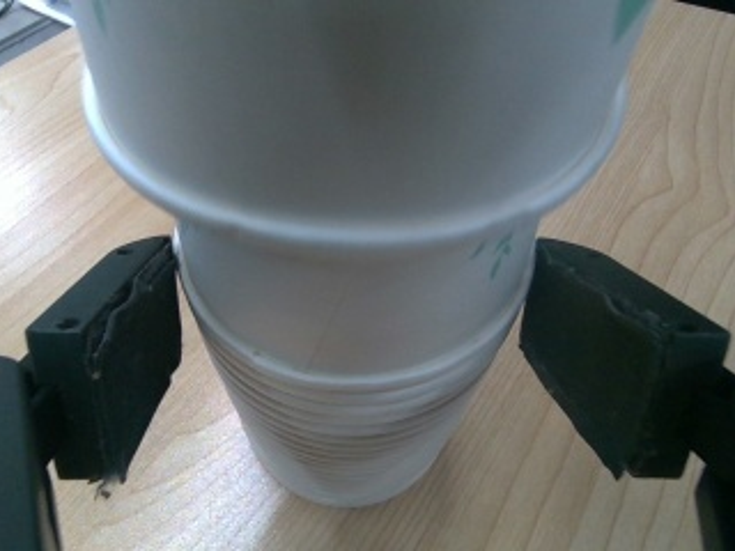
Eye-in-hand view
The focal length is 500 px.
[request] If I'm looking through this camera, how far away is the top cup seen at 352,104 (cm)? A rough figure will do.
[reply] About 4 cm
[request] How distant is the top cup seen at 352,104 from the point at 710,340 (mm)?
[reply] About 62 mm
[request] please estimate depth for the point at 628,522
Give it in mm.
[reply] About 163 mm
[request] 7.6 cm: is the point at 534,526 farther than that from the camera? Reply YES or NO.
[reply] YES
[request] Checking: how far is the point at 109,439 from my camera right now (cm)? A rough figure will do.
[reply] About 7 cm
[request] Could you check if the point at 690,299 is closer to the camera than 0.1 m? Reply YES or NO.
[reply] NO
